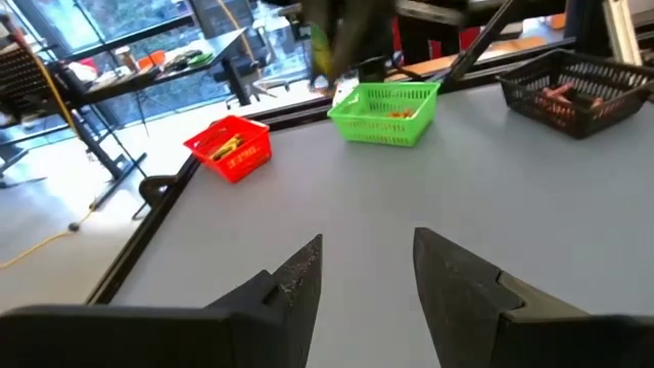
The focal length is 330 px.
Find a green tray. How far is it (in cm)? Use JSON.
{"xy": [375, 100], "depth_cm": 60.2}
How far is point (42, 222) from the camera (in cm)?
256.9
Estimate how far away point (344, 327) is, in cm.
30.8
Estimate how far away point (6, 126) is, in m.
2.10
